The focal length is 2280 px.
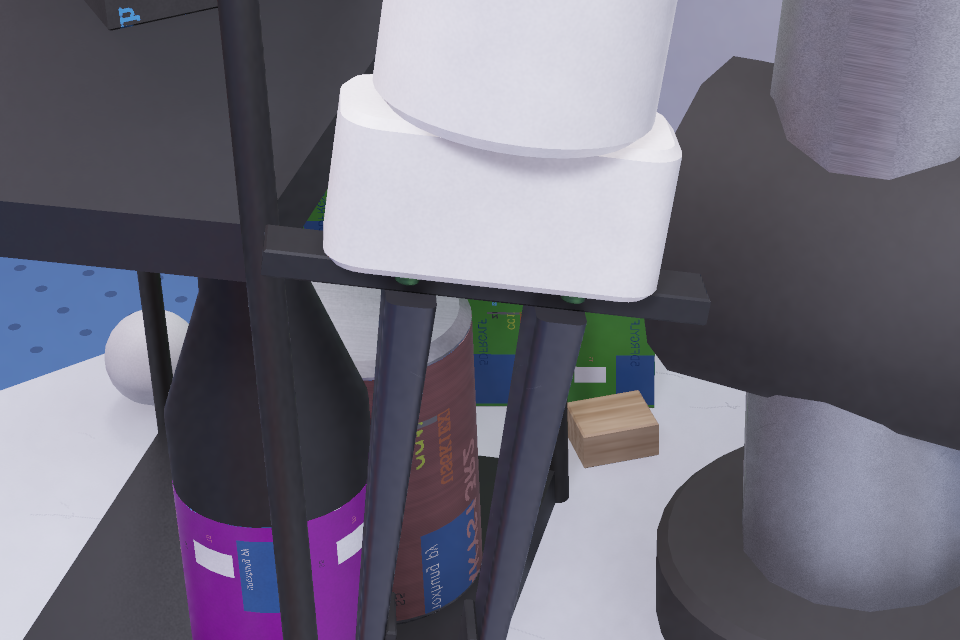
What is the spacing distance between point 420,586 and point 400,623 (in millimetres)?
18

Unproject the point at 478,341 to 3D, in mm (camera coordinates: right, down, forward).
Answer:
(-1, 9, 922)

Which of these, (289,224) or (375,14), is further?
(375,14)

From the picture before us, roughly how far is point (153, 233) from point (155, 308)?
14.44 inches

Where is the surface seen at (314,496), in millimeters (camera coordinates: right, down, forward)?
(-47, 51, 654)

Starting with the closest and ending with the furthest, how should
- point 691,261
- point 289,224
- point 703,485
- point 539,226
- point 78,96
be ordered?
point 539,226, point 289,224, point 78,96, point 691,261, point 703,485

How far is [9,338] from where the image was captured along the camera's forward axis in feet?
7.197

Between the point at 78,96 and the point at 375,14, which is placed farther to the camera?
the point at 375,14

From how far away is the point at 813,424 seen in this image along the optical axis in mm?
733

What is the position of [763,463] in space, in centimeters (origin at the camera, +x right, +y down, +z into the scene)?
(9.4, 4.8, 76.1)

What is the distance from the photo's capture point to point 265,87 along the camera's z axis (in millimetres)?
491

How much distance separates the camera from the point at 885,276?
68.2 centimetres

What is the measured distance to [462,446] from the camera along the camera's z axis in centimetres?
77.5

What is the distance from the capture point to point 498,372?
92.9 centimetres

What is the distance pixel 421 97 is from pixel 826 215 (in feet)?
0.927

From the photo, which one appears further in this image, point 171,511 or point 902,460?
point 171,511

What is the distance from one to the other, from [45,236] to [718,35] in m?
1.297

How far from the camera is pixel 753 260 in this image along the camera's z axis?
2.306ft

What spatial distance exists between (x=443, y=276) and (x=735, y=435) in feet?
1.557

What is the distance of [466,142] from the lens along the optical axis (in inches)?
17.15

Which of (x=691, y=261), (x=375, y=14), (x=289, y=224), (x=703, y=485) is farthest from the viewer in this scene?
(x=703, y=485)

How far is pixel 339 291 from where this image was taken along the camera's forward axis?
0.777 metres

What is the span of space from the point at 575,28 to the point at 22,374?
1775mm
